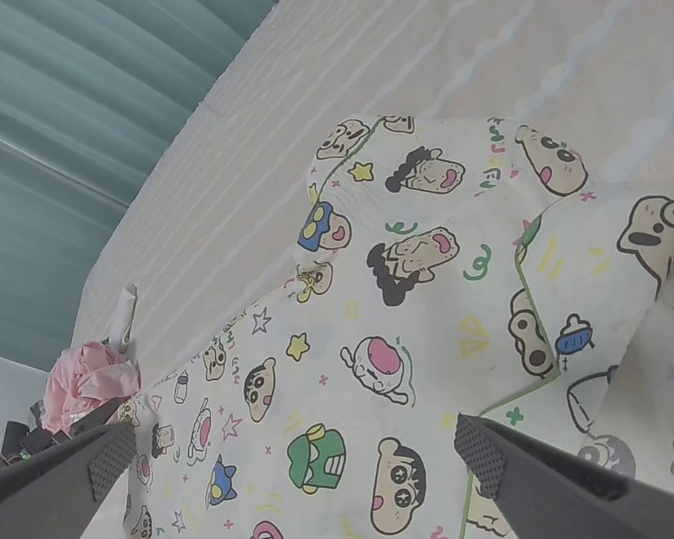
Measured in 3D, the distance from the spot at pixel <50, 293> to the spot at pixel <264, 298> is 2.022 metres.
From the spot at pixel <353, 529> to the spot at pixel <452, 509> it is 0.064 metres.
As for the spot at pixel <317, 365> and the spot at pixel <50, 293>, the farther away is the spot at pixel <50, 293>.
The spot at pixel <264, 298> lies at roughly 0.309 metres from the camera.
